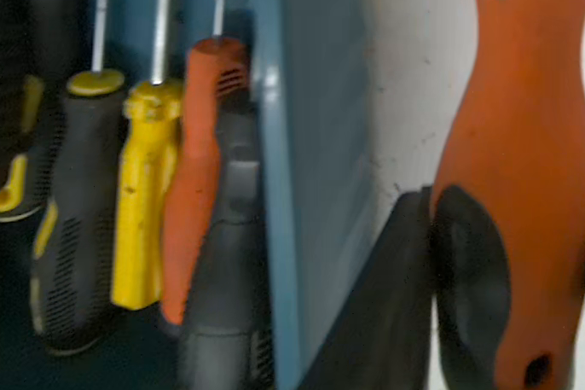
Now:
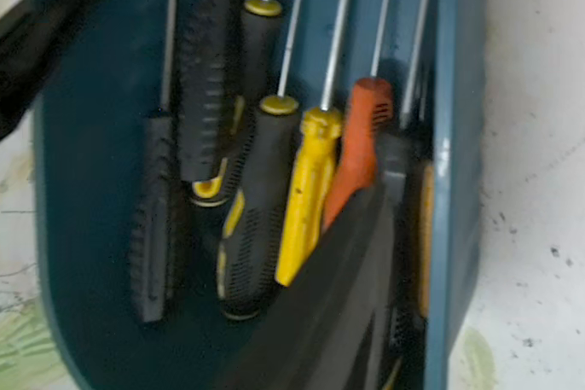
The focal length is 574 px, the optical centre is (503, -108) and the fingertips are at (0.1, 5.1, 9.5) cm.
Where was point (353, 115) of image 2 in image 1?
[192, 88]
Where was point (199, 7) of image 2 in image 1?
out of view
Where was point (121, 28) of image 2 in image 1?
out of view
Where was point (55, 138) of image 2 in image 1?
out of view
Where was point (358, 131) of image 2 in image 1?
[200, 109]
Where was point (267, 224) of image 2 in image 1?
[92, 235]
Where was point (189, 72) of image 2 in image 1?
out of view
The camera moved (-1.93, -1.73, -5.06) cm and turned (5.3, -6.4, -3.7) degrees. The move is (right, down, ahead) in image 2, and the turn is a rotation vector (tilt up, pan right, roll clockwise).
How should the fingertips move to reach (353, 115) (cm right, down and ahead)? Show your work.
Same point in image 1: (192, 88)
Lens distortion: small
With the camera's turn undone = (192, 88) rotated by (-5.3, 6.4, 3.7) degrees = (248, 119)
Parallax in x = 248 - 353 = -105 px
Pixels from centre = 248 - 503 = -255 px
Depth = (focal length · move right - pixels from centre · move ahead) / parallax = (574 · (-1.93) - (-255) · (-5.06)) / (-105) = (-1107.82 - 1290.3) / (-105) = -2398.12 / (-105) = 22.8 cm
Right of the camera ≈ -6.0 cm
Down from the camera ≈ 8.3 cm
From the fingertips = (right, down, depth) - fingertips = (-6.0, 8.3, 22.8) - (0.1, 5.1, 9.5) = (-6.1, 3.2, 13.3) cm
Between the fingers? no
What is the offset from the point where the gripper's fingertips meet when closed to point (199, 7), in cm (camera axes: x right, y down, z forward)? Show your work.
Same point in image 1: out of view, so can't triangulate
Depth ≈ 23.5 cm
Right of the camera ≈ -12.5 cm
Down from the camera ≈ 4.4 cm
From the fingertips = (right, down, depth) - fingertips = (-12.5, 4.4, 23.5) - (0.1, 5.1, 9.5) = (-12.6, -0.7, 14.0) cm
Between the fingers? no
